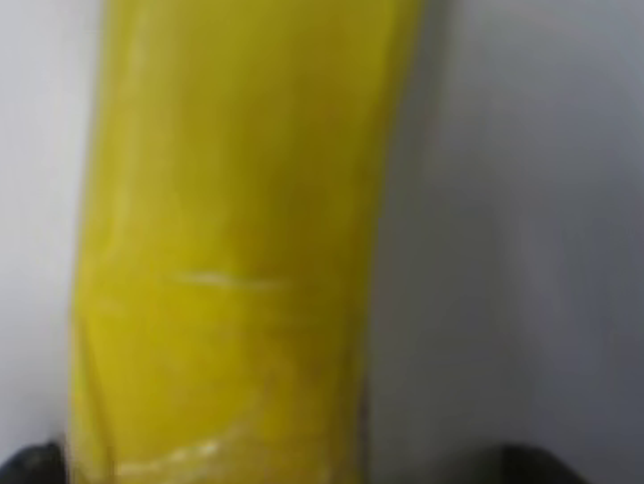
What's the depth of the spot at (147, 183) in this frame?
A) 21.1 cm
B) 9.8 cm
B
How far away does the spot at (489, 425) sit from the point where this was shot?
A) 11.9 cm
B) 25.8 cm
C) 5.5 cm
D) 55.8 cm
A
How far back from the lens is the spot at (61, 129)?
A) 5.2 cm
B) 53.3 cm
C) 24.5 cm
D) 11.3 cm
D
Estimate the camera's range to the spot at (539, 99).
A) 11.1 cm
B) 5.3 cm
A
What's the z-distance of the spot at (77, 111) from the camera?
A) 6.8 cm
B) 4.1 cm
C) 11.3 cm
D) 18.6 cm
C
